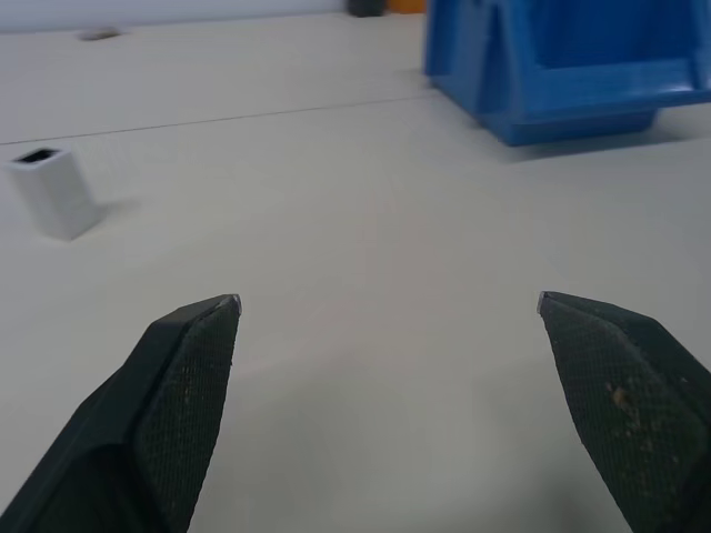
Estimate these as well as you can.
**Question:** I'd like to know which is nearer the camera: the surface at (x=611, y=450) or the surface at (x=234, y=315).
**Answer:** the surface at (x=611, y=450)

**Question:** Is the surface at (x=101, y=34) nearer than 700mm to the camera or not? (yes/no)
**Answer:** yes

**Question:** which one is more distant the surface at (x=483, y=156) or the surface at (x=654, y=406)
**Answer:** the surface at (x=483, y=156)

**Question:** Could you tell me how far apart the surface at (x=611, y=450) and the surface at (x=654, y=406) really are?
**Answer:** about 14mm

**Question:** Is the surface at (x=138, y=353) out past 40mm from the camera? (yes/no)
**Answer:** yes

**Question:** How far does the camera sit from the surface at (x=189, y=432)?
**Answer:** about 72mm

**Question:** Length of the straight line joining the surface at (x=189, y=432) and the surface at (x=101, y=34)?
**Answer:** about 624mm

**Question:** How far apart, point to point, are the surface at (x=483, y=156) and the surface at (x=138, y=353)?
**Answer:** about 229mm

